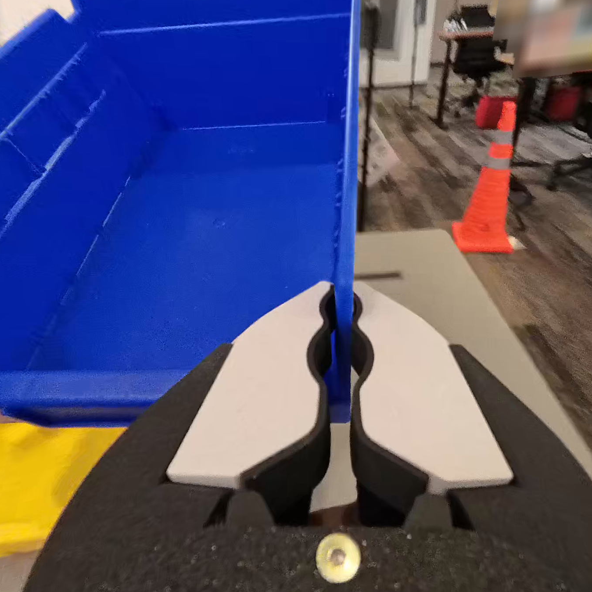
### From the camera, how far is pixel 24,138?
244 millimetres

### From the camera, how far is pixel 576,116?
2192 millimetres

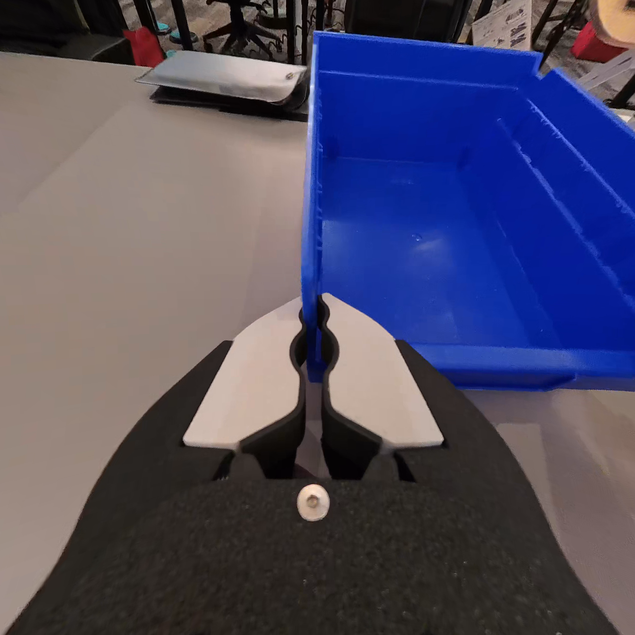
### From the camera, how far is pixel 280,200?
271 millimetres

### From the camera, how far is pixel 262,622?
37 millimetres

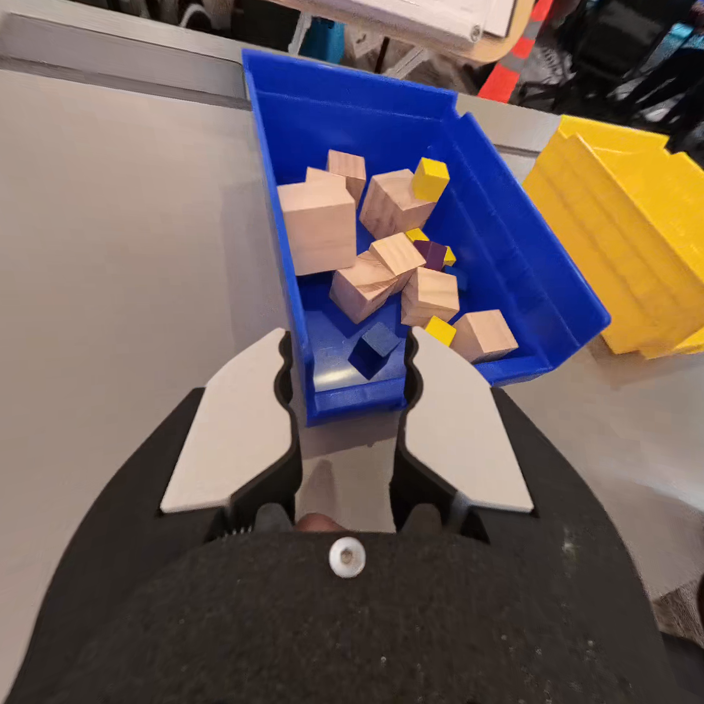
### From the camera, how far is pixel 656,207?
431 millimetres

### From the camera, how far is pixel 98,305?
220 millimetres

